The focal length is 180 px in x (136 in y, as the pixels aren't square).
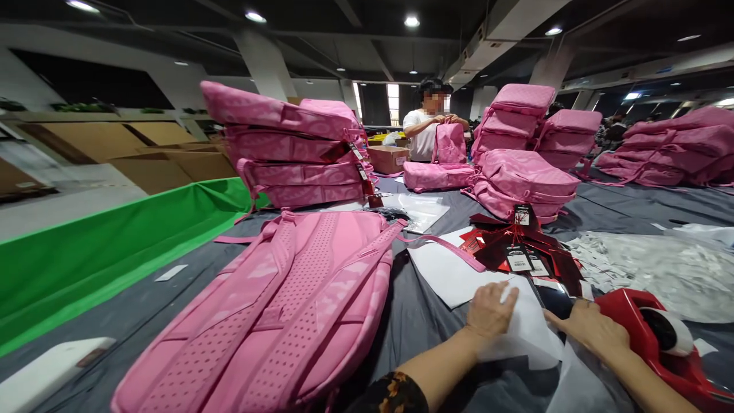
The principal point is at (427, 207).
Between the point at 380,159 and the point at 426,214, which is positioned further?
the point at 380,159

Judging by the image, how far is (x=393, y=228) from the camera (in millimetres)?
483

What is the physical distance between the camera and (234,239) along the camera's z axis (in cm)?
62.9

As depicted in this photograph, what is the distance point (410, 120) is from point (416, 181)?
2.754 ft

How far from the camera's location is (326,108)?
1.20m

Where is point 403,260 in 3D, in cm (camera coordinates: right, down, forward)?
(-7.2, 21.4, 55.1)

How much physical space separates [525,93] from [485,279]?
4.022 ft

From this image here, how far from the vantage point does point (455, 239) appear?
0.64m

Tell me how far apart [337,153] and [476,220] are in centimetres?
72.6

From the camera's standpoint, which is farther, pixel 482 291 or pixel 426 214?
pixel 426 214

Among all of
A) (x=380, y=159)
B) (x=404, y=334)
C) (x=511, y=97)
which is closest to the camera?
(x=404, y=334)

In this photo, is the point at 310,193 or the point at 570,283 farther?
the point at 310,193

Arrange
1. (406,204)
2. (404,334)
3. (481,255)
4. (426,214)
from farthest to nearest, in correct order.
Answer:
(406,204) > (426,214) > (481,255) > (404,334)

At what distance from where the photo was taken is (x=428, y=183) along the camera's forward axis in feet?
3.42

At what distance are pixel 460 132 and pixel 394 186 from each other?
0.80 m

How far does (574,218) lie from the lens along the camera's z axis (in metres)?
0.84

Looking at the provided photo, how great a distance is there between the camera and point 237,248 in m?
0.60

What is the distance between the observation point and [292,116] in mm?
673

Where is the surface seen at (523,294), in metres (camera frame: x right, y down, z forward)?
(0.242, 0.288, 0.451)

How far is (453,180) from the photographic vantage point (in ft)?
3.50

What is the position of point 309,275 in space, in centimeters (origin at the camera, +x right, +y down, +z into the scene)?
(-24.1, 18.5, 36.7)

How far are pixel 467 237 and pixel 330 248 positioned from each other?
43.4cm

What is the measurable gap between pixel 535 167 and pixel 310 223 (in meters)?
1.00
